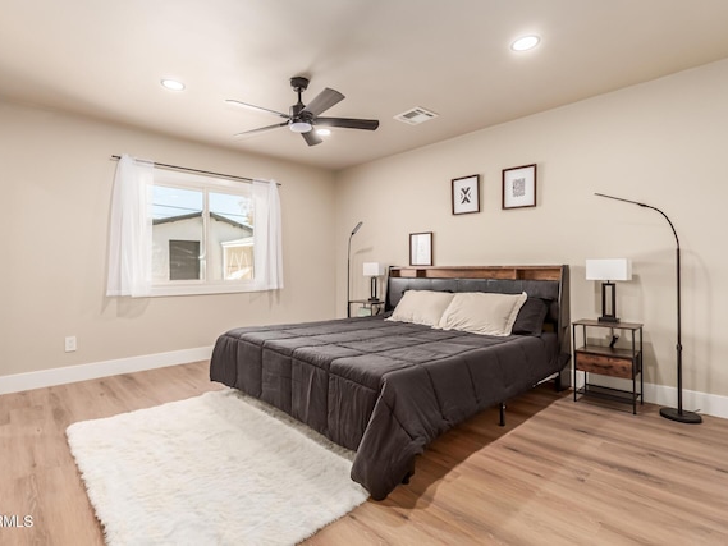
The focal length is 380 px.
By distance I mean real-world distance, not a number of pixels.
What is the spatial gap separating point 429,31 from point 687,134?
2.27 m

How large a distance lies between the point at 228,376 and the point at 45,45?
2768mm

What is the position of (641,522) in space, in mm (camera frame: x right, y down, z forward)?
(1232, 1109, 1737)

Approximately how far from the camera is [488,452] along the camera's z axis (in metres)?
2.39

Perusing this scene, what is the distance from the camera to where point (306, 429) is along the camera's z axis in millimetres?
2652

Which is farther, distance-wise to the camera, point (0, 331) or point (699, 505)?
point (0, 331)

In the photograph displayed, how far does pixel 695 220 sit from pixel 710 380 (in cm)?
124

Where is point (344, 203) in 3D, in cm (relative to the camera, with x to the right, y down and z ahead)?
(-31, -110, 605)

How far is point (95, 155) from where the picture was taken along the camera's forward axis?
390 cm

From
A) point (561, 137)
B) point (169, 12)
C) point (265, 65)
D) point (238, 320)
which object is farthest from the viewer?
point (238, 320)

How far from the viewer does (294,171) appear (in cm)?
563

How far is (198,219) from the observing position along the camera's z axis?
476 centimetres

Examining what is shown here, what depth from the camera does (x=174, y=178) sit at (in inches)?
177

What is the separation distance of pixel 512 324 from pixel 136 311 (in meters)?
3.92

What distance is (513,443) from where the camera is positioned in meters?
2.52

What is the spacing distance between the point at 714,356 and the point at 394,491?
2788 millimetres

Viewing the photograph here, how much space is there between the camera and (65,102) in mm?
3480

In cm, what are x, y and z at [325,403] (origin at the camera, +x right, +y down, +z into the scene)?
(-24, 80, 233)

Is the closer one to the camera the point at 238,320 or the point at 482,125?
the point at 482,125

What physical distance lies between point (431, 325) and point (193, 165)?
135 inches

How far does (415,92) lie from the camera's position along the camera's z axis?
341 cm

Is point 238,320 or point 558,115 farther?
point 238,320

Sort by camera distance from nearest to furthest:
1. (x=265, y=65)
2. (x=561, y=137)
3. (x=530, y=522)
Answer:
(x=530, y=522) < (x=265, y=65) < (x=561, y=137)
